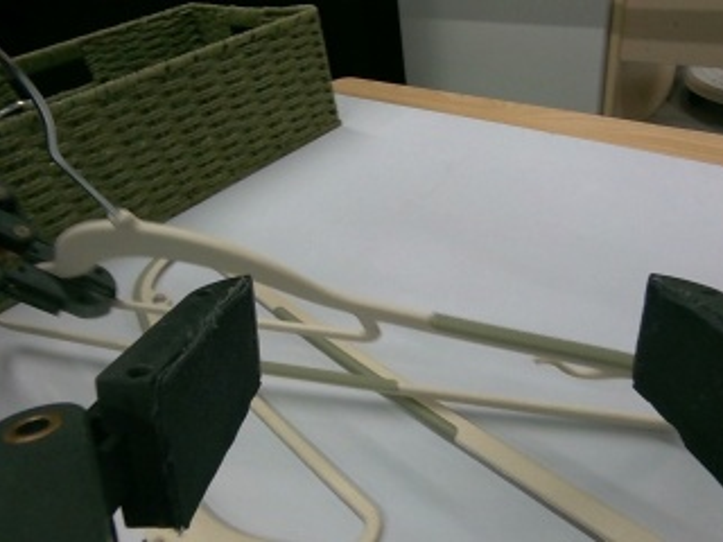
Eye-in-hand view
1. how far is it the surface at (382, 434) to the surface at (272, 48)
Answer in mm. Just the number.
376
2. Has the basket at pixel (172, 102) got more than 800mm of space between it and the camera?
No
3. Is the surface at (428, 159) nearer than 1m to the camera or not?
Yes
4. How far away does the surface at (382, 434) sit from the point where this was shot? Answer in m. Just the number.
0.238
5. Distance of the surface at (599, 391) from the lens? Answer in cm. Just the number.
22.9
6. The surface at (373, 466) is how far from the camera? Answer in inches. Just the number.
8.9
